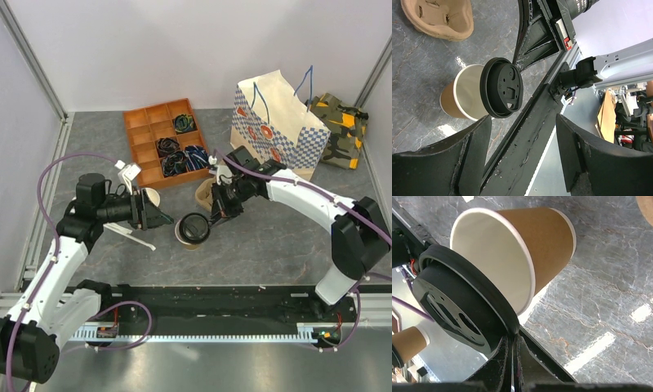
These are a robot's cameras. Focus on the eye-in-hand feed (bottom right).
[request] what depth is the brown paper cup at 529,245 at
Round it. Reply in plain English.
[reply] Approximately 15cm.
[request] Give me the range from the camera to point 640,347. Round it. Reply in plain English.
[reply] The depth is 22cm.
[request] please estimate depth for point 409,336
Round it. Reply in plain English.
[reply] Around 55cm.
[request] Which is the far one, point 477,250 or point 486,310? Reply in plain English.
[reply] I'd go with point 477,250.
